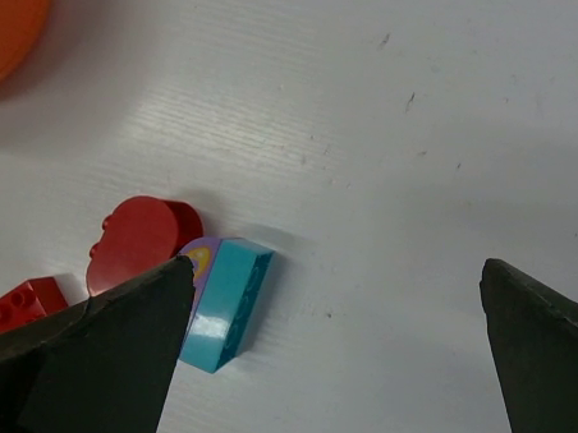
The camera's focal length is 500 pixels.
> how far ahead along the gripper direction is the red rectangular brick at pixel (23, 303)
about 0.05 meters
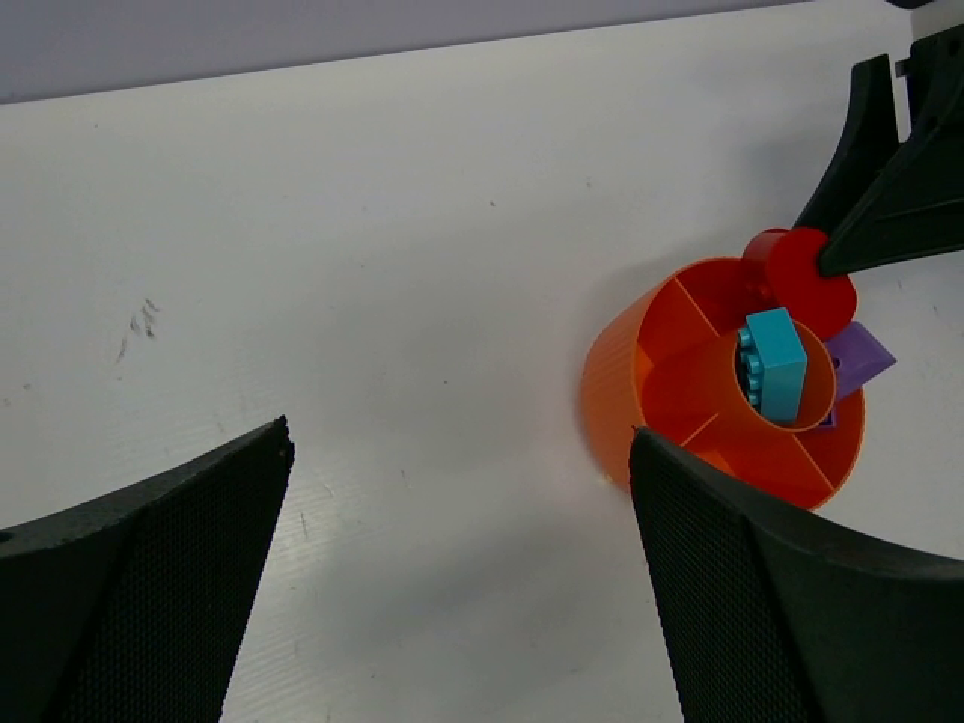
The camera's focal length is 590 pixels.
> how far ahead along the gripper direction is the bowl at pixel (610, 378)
about 0.12 meters
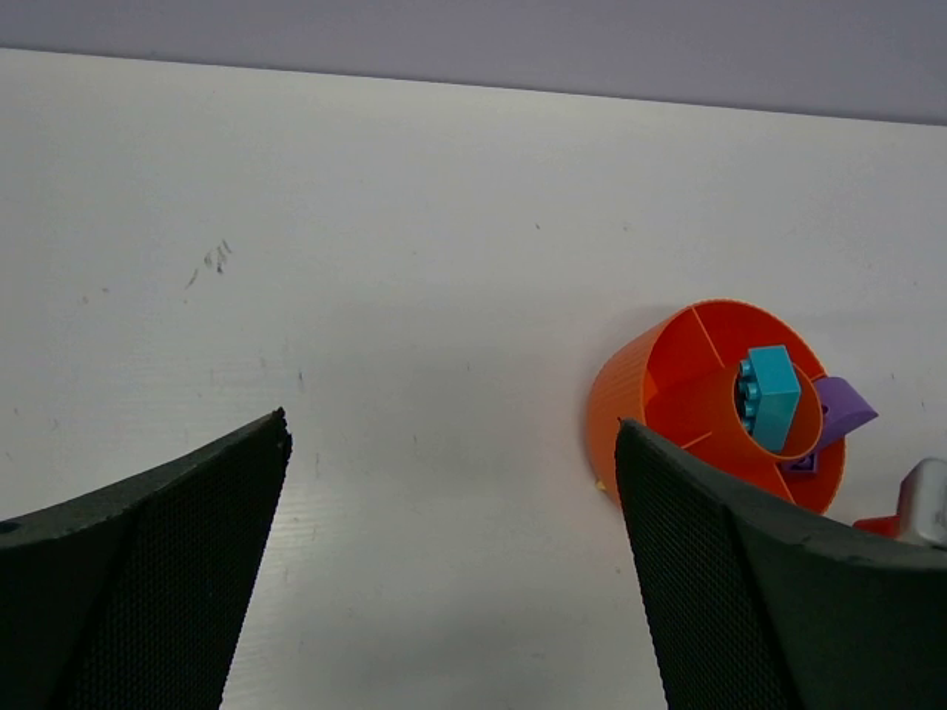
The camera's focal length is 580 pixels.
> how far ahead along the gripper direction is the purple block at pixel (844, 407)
about 0.12 meters
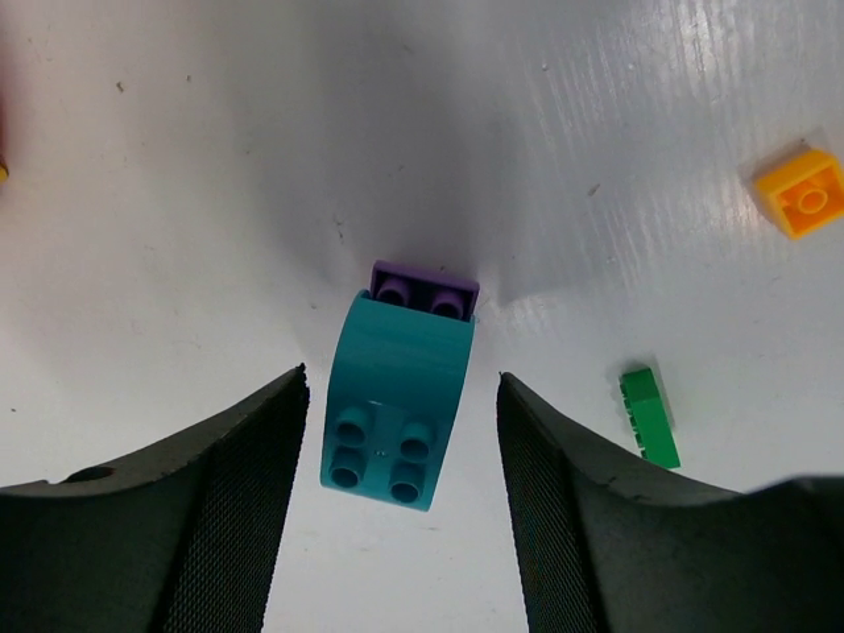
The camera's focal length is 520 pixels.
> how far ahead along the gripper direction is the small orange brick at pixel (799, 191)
about 0.03 meters
